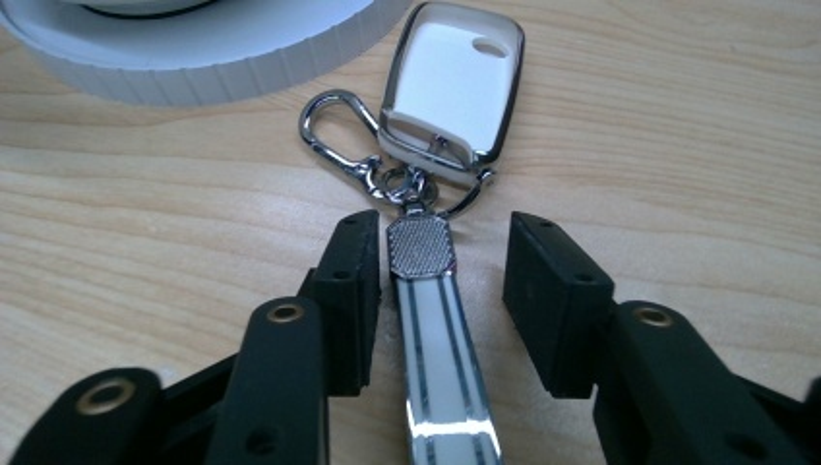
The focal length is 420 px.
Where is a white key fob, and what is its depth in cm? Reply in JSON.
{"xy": [446, 111], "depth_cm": 11.6}
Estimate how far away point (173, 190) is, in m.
0.13
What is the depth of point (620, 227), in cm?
12.0
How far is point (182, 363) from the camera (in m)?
0.10
